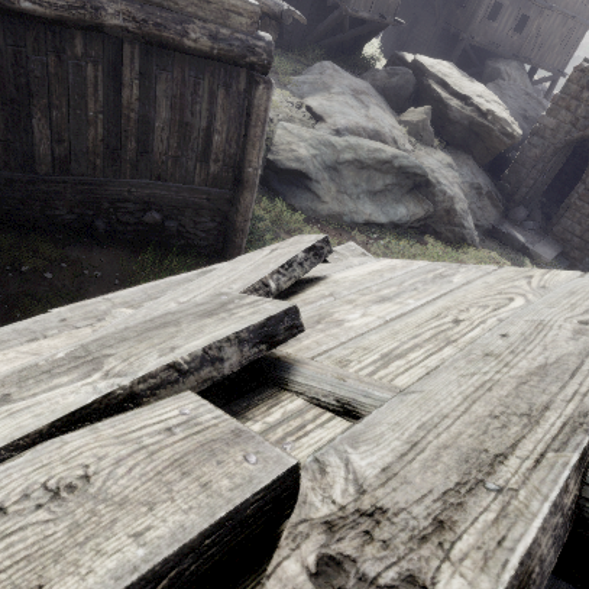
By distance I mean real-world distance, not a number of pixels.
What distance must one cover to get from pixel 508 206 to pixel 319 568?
22.7m

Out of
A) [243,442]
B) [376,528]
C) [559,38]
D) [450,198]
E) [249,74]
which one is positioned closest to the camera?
[376,528]

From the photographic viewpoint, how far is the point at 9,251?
278 inches

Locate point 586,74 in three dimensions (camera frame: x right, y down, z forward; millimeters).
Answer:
(10912, -8160, 17968)

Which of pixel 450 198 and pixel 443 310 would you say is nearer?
pixel 443 310

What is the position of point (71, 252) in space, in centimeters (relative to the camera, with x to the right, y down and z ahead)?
(-364, -67, 757)

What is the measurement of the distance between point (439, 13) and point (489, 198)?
15760mm

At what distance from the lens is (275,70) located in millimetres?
19719

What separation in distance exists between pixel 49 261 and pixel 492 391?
756 centimetres

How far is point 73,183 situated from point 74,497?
753 centimetres

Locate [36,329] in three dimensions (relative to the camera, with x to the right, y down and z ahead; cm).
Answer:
(-131, 18, 234)

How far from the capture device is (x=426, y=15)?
3020 cm

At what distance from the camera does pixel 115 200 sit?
785cm

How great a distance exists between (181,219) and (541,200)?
1904 cm

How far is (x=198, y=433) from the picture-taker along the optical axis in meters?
1.03

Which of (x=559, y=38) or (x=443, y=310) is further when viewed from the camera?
(x=559, y=38)

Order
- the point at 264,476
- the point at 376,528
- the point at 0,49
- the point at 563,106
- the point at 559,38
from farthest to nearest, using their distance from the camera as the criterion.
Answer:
the point at 559,38
the point at 563,106
the point at 0,49
the point at 264,476
the point at 376,528

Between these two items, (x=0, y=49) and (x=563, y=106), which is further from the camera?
(x=563, y=106)

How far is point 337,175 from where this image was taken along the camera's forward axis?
14124mm

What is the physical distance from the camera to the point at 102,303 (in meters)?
2.61

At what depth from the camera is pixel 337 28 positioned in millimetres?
25556

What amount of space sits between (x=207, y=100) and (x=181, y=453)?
24.4 feet

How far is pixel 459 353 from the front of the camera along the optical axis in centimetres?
142
